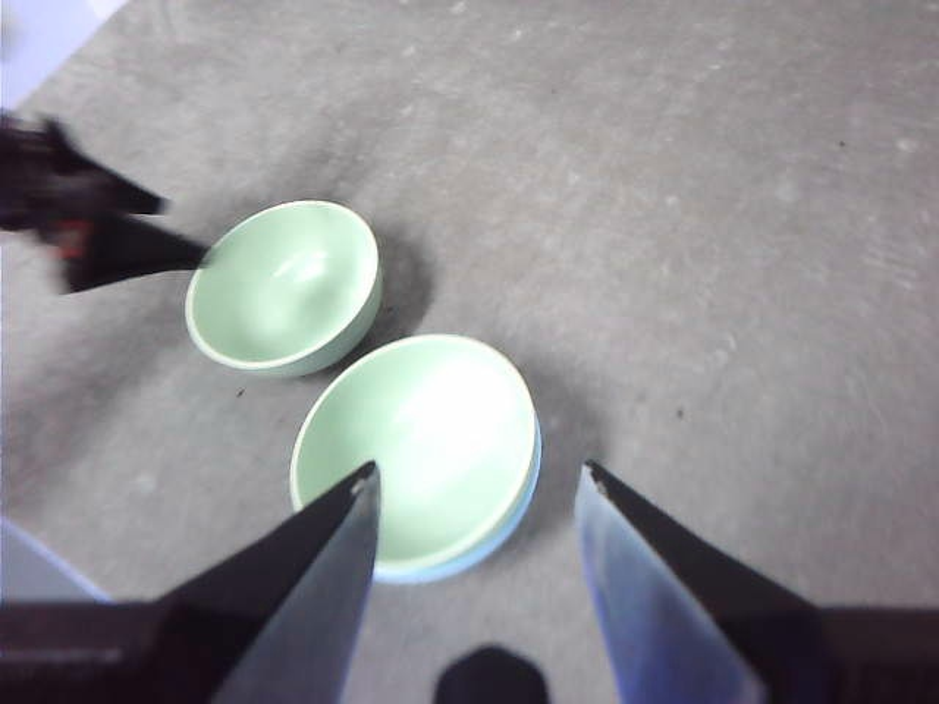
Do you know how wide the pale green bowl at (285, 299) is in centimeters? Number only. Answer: 13.3
